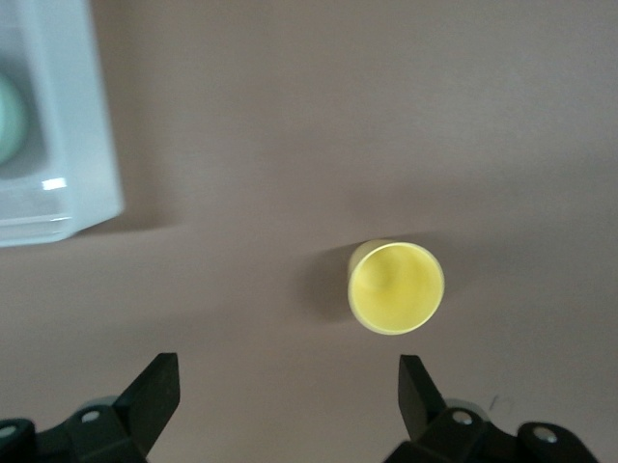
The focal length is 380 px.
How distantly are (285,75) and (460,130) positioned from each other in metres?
0.18

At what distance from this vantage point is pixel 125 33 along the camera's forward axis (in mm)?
343

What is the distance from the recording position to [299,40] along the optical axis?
0.35 m

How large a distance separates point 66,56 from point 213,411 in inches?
15.08

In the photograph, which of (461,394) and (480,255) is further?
(461,394)

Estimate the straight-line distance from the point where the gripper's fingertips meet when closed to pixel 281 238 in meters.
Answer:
0.22

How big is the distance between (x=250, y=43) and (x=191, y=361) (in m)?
0.32

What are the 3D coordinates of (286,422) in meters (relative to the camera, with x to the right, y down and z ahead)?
(-0.028, 0.207, 0.411)

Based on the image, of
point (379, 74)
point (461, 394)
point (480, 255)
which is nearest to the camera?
point (379, 74)

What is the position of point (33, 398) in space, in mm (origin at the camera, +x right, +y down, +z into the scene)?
(-298, 175, 397)

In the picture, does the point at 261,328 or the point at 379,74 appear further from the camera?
the point at 261,328

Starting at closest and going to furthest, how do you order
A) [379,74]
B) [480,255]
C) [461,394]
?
[379,74] → [480,255] → [461,394]

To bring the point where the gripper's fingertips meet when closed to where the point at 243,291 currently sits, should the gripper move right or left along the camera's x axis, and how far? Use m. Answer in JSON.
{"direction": "left", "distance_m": 0.060}

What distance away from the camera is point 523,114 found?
36.6cm

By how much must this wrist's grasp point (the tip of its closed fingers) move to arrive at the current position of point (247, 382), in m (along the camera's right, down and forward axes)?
(-0.059, 0.096, 0.237)

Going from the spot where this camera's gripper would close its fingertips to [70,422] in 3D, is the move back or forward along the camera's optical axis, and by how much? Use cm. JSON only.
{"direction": "back", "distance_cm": 6.1}

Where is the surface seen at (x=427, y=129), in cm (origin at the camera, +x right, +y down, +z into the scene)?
(11.3, -10.4, 36.5)

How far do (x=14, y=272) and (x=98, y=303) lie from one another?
8.8cm

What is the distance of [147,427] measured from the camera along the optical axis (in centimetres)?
12.2

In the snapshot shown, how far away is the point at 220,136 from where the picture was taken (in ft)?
1.18

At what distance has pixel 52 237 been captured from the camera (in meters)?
0.28

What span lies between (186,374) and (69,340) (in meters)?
0.13

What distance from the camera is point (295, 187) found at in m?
0.37

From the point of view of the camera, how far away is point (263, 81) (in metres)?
0.35

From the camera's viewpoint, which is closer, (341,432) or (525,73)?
(525,73)

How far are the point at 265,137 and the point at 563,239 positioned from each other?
0.32 m

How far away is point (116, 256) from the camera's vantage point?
1.231ft
